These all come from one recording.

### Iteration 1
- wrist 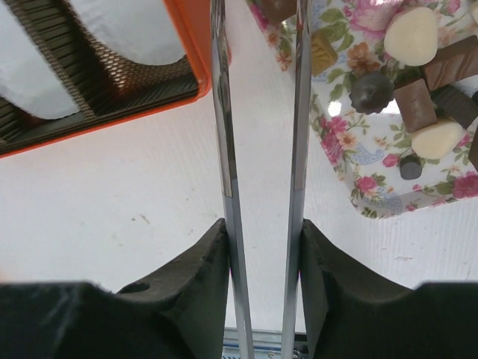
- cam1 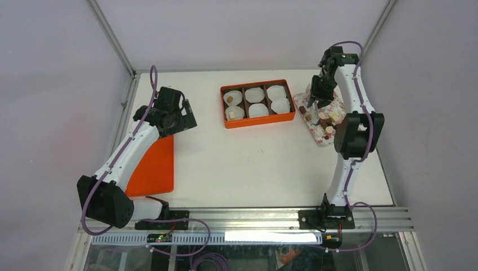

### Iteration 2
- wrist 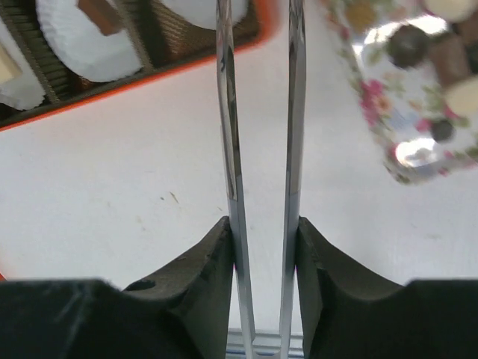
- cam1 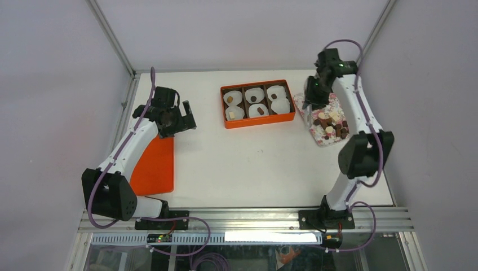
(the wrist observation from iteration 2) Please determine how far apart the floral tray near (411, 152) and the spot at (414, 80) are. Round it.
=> Best guess: 7 centimeters.
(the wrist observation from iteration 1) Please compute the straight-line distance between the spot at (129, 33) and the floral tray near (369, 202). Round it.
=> Looks like 24 centimeters.
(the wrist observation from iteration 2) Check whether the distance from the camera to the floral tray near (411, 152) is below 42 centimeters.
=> yes
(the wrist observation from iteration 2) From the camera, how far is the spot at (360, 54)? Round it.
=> That's 26 centimeters.
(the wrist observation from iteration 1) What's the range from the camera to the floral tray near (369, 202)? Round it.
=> I'd estimate 29 centimeters.
